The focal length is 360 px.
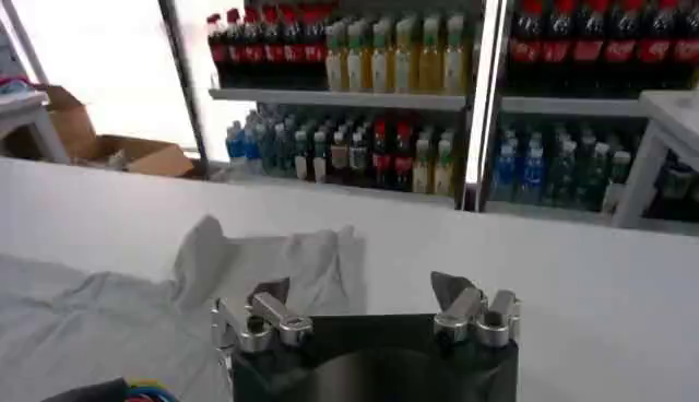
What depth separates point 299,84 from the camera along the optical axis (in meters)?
1.193

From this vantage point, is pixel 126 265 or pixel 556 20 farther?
pixel 556 20

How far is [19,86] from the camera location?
114.2cm

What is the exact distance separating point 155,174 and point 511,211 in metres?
1.866

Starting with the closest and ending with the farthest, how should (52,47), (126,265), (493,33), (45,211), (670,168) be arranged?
(126,265) → (45,211) → (493,33) → (670,168) → (52,47)

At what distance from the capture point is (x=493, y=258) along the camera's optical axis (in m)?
0.330

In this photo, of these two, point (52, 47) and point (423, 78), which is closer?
point (423, 78)

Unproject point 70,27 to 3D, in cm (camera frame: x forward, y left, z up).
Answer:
(217.0, 171.6, 109.0)

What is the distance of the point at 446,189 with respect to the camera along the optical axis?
1187 mm

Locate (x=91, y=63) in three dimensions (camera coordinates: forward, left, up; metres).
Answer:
(2.253, 1.653, 0.906)

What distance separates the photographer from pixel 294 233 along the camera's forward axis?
37.9 centimetres

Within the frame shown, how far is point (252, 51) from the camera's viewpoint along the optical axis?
1.190 metres

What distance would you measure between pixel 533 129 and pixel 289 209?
40.53 inches

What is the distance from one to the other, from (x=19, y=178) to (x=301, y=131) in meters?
0.848

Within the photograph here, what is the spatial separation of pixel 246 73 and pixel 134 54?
1.321m

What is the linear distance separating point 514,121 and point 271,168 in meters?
0.879

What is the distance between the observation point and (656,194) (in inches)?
39.23

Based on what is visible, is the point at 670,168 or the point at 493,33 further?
the point at 670,168

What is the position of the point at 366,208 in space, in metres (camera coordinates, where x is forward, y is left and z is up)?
(0.414, -0.015, 0.000)

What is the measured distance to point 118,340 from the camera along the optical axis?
0.884 feet

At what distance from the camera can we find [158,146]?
2.288m

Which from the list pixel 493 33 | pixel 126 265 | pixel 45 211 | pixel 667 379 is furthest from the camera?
pixel 493 33

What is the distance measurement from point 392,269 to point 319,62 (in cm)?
98.5
